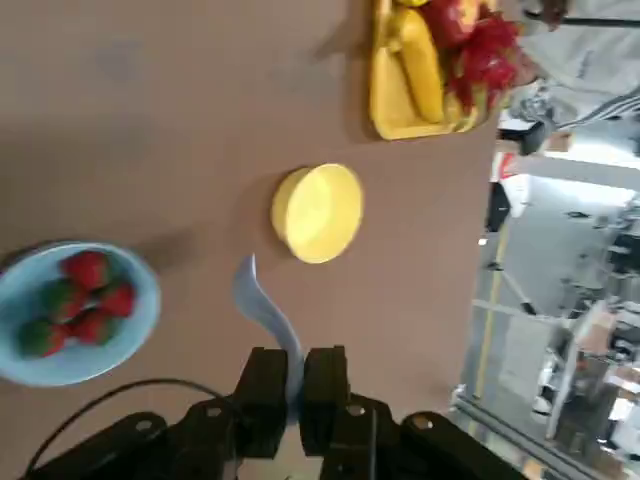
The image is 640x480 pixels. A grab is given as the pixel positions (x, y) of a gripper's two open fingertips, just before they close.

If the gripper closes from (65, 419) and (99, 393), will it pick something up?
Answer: No

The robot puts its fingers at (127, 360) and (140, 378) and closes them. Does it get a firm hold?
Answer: No

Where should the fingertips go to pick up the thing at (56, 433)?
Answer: [[70, 399], [86, 417]]

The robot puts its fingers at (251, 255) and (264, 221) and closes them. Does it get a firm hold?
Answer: No

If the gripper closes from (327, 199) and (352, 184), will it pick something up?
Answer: Yes

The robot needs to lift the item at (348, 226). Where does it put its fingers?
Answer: [[293, 263], [303, 232]]

